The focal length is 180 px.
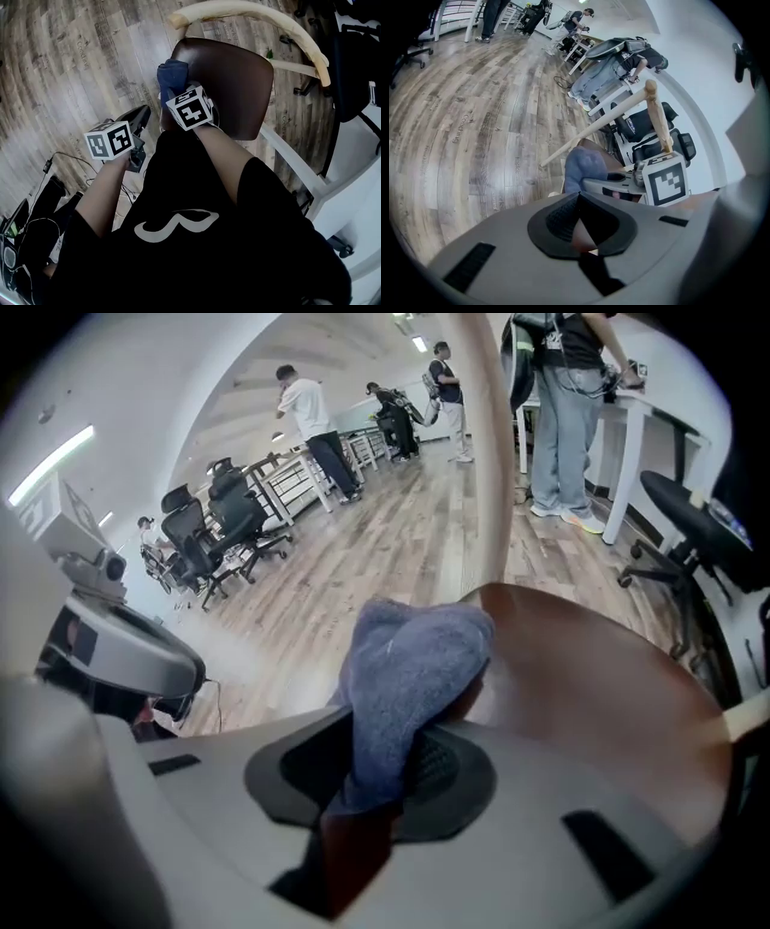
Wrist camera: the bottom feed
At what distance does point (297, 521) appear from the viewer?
2.264 m

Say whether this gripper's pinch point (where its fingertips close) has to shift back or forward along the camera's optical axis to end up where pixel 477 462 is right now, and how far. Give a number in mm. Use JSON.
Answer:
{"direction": "back", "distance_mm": 21}

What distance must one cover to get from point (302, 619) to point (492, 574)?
36.06 inches

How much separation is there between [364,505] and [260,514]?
986mm

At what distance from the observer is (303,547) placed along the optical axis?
1.535m

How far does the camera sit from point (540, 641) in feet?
0.370

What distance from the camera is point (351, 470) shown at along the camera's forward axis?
178.2 centimetres

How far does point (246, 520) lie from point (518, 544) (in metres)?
1.861

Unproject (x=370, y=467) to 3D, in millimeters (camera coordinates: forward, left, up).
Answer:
(3381, 188, 3442)

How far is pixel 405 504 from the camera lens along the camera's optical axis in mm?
1357

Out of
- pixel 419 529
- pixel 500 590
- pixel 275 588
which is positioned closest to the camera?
pixel 500 590

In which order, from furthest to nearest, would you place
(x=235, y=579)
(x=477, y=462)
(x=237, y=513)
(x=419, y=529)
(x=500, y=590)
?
1. (x=235, y=579)
2. (x=237, y=513)
3. (x=419, y=529)
4. (x=500, y=590)
5. (x=477, y=462)

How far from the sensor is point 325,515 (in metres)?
1.914

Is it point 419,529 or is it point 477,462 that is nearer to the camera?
point 477,462

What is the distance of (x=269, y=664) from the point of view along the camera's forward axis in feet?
2.627

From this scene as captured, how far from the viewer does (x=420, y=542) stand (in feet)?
3.134

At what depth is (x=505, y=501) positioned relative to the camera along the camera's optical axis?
0.093 metres

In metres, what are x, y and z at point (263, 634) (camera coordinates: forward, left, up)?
(0.961, 0.676, -0.084)

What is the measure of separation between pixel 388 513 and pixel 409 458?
2666 millimetres

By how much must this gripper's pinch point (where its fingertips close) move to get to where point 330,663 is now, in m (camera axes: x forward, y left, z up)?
(0.579, 0.180, -0.116)

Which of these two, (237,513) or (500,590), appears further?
(237,513)

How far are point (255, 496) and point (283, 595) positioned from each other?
1.023 meters

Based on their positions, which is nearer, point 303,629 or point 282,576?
point 303,629

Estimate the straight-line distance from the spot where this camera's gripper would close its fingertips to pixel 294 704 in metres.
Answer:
0.660

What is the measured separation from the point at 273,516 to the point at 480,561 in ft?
10.916

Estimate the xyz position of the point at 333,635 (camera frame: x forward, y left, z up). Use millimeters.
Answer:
(766, 191, -67)

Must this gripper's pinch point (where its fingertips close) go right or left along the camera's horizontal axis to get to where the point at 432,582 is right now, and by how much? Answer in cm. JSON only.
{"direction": "right", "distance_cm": 23.7}
